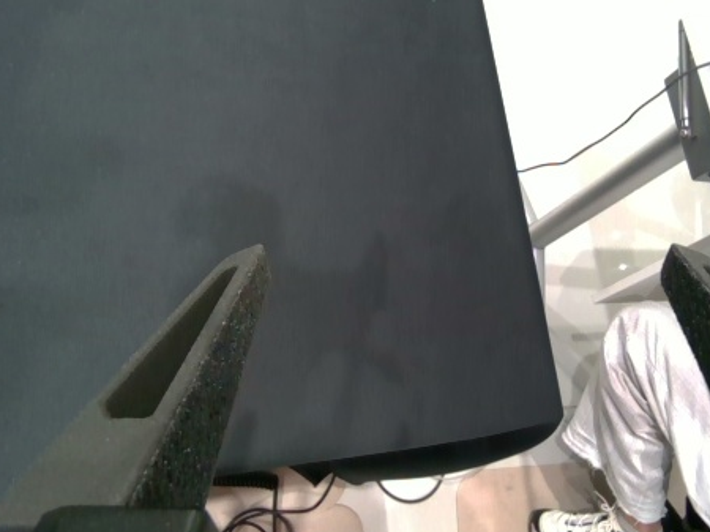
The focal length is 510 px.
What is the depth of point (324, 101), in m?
0.397
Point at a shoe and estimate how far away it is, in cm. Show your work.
Pixel: (564, 531)
Edge pixels: (530, 527), (620, 527)
Span in pixels = 620 - 530 = 90 px
Actual span: about 18.2 cm
Distance from the camera = focal length * actual span / span in pixels = 510 * 18.2 / 90 = 103.1 cm
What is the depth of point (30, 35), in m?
0.335
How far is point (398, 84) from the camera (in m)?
0.426
